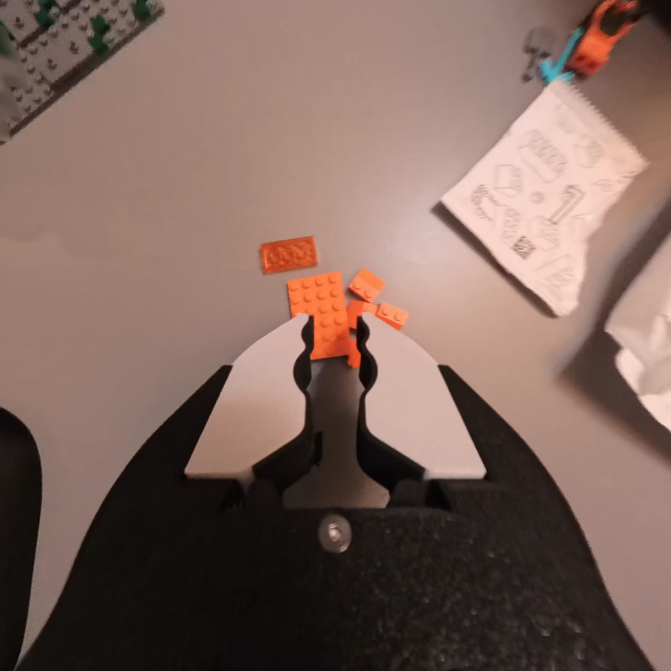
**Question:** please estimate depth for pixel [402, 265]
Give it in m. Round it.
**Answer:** Approx. 0.17 m.

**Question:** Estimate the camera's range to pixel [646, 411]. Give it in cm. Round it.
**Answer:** Approx. 17 cm.

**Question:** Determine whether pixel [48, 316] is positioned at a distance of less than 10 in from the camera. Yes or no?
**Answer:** Yes.

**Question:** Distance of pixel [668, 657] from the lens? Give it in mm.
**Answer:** Approx. 169 mm.

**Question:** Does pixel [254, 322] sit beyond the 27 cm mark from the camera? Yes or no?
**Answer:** No.

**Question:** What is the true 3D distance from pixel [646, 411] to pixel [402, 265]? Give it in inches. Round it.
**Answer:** Approx. 7 in.

